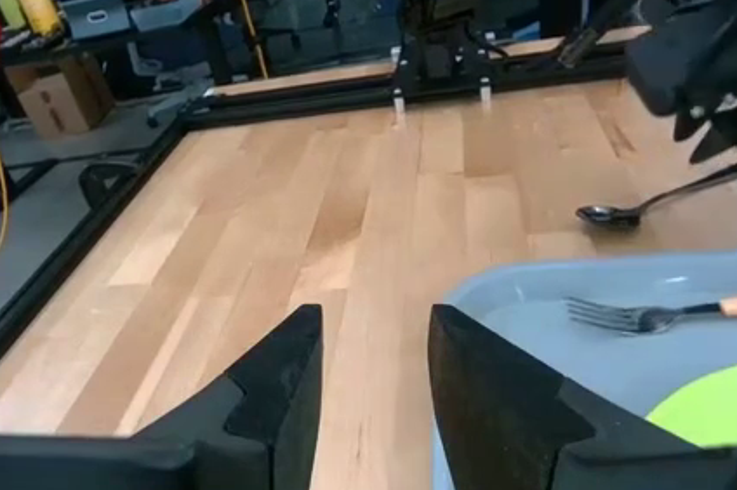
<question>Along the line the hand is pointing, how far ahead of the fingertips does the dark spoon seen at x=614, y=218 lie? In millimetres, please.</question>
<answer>331 millimetres</answer>
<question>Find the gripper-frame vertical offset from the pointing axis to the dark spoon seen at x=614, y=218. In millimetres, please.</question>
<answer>down by 87 millimetres</answer>
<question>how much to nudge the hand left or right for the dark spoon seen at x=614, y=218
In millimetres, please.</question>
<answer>right by 223 millimetres</answer>
